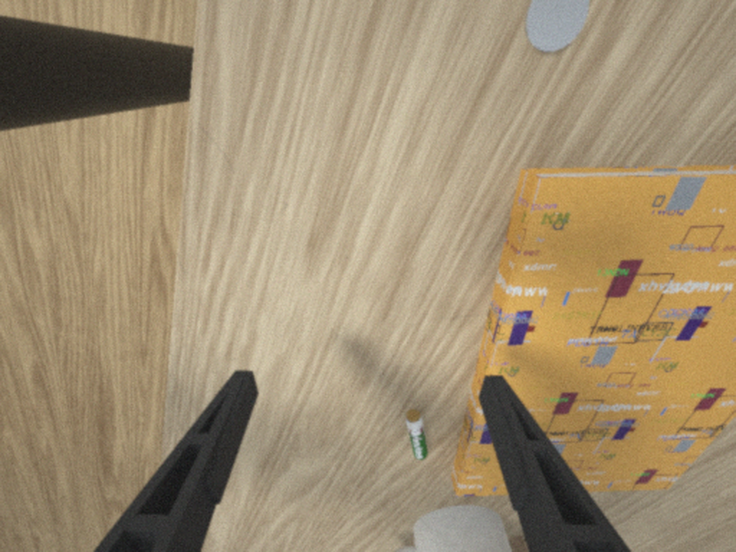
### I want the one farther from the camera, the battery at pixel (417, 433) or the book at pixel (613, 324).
battery

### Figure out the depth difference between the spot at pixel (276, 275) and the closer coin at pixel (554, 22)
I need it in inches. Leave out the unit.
2.0

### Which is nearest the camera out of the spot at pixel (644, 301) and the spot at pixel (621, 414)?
spot at pixel (644, 301)

